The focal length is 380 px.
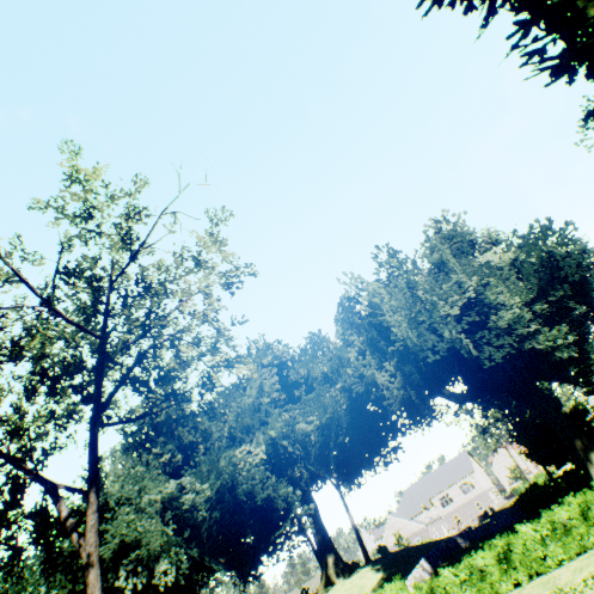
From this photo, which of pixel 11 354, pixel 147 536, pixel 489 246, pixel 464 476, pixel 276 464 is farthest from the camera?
pixel 464 476

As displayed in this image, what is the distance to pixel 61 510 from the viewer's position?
52.4ft

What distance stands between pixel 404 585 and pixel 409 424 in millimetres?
11084

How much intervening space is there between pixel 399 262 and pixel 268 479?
24300 millimetres

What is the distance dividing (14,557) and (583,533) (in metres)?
23.9

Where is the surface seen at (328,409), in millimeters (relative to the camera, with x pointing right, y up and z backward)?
(3451, -12064, -40727)

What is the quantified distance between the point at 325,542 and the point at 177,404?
3484 centimetres

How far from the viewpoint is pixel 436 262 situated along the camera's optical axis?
35539 millimetres

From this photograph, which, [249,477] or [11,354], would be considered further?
[249,477]

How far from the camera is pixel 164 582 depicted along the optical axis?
28.3 meters

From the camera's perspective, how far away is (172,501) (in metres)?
32.8

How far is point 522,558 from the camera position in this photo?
55.4 feet

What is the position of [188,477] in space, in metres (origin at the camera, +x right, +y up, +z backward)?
(-9.75, -16.40, -35.23)

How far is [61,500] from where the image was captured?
641 inches

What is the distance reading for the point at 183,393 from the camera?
18515 millimetres

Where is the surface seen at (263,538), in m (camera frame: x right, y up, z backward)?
(-2.94, -22.03, -34.88)

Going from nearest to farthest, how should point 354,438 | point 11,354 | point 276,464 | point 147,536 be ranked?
point 11,354, point 147,536, point 276,464, point 354,438

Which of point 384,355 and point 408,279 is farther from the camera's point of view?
point 408,279

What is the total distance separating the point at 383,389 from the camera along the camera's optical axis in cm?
3148

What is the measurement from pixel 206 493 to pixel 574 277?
31921 mm

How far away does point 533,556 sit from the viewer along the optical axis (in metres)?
16.7

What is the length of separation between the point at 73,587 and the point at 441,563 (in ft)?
100

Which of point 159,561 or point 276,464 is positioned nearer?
point 159,561
